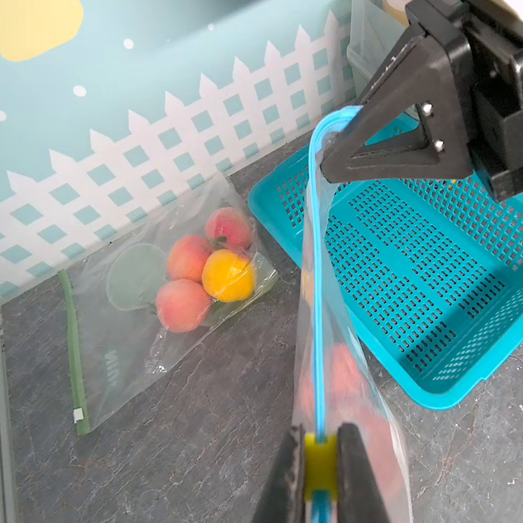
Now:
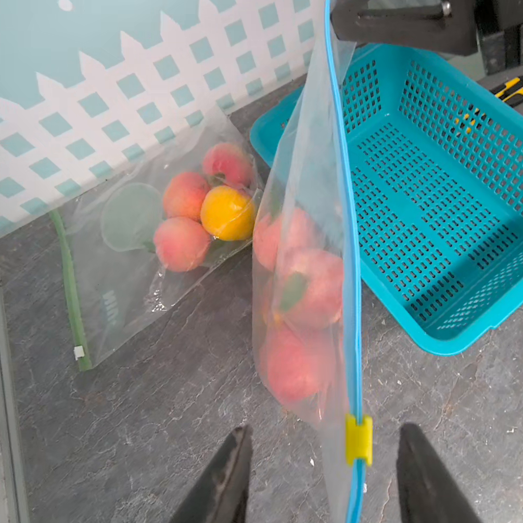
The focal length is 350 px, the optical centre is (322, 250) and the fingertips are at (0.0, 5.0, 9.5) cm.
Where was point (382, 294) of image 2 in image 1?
[375, 348]
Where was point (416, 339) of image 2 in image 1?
[410, 393]
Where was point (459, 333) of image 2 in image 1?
[453, 385]
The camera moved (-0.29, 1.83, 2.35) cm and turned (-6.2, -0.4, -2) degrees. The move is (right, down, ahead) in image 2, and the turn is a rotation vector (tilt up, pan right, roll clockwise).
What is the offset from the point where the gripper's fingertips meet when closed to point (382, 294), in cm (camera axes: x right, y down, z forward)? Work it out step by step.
In image 1: (375, 348)
Lens distortion: small, but non-square pixels can throw off triangulation
Estimated depth ≈ 34.1 cm
Right of the camera ≈ 5.9 cm
Down from the camera ≈ 4.0 cm
Offset = (right, down, depth) - fingertips = (5.9, 4.0, 34.1) - (0.0, 5.0, 9.5) = (5.9, -1.0, 24.6) cm
Between the fingers? no
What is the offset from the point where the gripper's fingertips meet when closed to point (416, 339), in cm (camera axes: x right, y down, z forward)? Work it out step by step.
In image 1: (410, 393)
Lens distortion: small, but non-square pixels can throw off triangulation
Estimated depth ≈ 31.9 cm
Right of the camera ≈ 8.6 cm
Down from the camera ≈ 7.6 cm
Offset = (right, down, depth) - fingertips = (8.6, 7.6, 31.9) - (0.0, 5.0, 9.5) = (8.6, 2.6, 22.4) cm
Between the fingers? no
